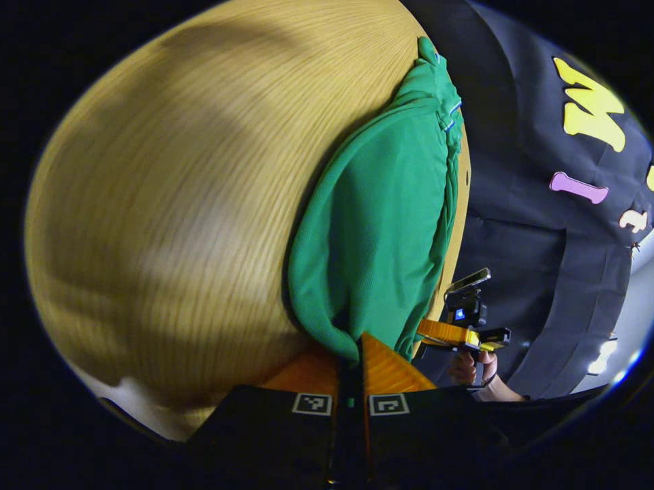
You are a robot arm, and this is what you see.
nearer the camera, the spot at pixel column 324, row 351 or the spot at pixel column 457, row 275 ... The spot at pixel column 324, row 351.
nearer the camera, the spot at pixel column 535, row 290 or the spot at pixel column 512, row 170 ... The spot at pixel column 512, row 170.
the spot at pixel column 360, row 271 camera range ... 112 millimetres.
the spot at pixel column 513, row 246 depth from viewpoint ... 733 millimetres.
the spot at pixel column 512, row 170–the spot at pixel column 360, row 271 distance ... 784 millimetres.
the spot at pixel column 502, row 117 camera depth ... 333 millimetres.
